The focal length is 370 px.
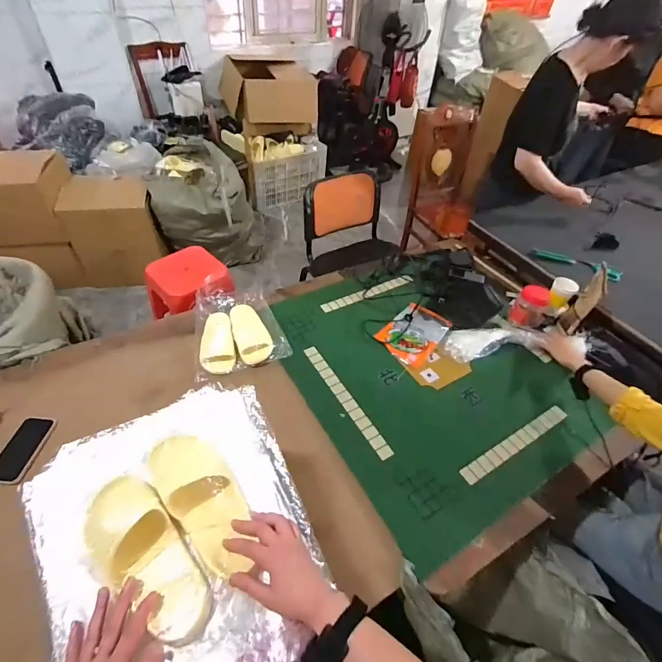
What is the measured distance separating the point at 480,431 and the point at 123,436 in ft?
2.95

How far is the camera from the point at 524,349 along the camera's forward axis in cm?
131.0

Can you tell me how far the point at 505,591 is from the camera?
0.96 m

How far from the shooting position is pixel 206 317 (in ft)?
3.96

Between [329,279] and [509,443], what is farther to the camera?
[329,279]

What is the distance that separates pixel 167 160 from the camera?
2144mm

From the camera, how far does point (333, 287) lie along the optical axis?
142.5cm

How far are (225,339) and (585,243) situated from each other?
5.554 ft

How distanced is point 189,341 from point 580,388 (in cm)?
119.9

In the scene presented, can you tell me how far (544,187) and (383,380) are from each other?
127.7 centimetres

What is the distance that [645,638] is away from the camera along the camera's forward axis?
101.5cm

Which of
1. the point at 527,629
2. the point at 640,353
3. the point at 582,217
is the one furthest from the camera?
the point at 582,217

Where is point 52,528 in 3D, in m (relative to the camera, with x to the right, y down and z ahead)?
(-0.413, 0.293, 0.540)

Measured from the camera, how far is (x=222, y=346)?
44.88 inches

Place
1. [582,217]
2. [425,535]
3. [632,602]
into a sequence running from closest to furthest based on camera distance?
[425,535], [632,602], [582,217]

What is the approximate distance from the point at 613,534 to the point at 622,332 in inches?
24.73

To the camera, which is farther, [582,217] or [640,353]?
[582,217]

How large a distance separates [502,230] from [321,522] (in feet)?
6.06

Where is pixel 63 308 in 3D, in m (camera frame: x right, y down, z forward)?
(-1.101, -0.093, 1.470)

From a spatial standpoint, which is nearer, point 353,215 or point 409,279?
point 409,279

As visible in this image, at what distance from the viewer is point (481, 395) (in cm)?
115.2

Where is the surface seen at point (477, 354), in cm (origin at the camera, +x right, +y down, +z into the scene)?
(48.7, 7.8, 124.3)

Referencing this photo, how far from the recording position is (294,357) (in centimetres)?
113.8
